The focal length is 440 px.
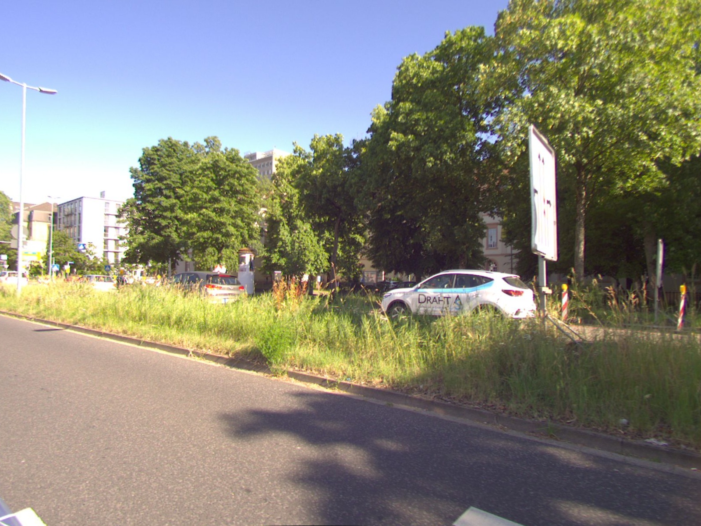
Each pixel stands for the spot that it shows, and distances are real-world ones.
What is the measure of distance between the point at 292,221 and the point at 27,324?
4661cm

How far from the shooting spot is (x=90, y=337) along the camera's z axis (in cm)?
988

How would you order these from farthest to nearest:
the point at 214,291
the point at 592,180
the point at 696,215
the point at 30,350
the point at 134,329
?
the point at 696,215 > the point at 592,180 > the point at 214,291 > the point at 134,329 > the point at 30,350

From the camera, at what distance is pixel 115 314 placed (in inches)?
412

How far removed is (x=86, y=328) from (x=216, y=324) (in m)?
4.87

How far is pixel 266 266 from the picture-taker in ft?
193

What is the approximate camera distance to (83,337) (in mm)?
9794

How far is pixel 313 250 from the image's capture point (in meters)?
58.2

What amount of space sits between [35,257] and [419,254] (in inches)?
2130

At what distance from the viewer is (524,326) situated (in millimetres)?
5821

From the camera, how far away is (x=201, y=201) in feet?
120

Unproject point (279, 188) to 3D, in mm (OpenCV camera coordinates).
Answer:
(-9776, -9814, 58937)

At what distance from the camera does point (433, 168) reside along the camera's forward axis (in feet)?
62.8

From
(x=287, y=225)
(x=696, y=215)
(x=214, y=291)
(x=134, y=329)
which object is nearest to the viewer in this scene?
(x=134, y=329)

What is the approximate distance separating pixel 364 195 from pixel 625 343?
1876 cm

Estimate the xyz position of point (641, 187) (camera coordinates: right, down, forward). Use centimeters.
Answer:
(1184, -301, 1885)

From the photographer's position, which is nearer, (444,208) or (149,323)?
(149,323)

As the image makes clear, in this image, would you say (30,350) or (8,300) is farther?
(8,300)

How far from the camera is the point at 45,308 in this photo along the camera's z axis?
13243 millimetres

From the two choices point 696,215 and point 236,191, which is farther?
point 236,191

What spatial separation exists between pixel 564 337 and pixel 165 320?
7542 mm

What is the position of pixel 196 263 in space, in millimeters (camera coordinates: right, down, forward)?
(-19254, 74, 53450)

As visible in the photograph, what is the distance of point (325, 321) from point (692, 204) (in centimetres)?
2336
